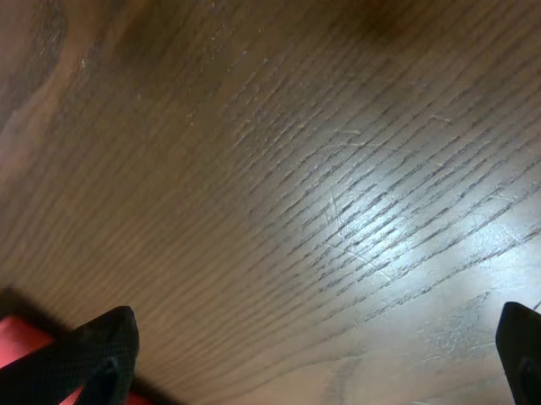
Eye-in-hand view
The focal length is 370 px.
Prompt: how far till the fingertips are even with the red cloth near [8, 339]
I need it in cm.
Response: 8.5 centimetres in the pointing direction.

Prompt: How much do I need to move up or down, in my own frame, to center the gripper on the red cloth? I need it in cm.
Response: The red cloth is 8.9 centimetres down.

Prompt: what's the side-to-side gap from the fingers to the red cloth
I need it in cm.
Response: Maybe 17.8 centimetres left.

